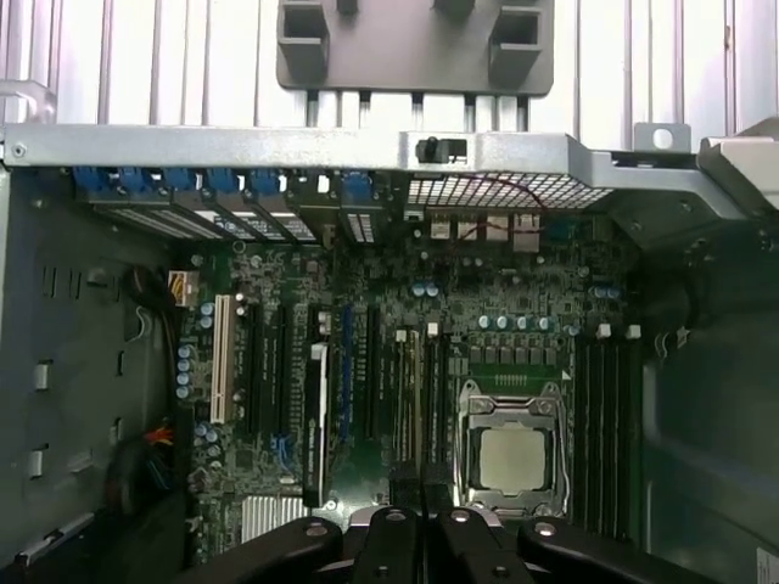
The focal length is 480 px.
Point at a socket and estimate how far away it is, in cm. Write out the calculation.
Pixel: (511, 456)
Opposite edges: (511, 397), (511, 515)
Size in the image = 515 - 397 = 118 px
True size ≈ 7.9 cm
Distance = focal length × true size / size in the image = 480 × 7.9 / 118 = 32.1 cm
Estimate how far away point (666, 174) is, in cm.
20.3
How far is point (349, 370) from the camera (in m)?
0.332
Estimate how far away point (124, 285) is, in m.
0.278
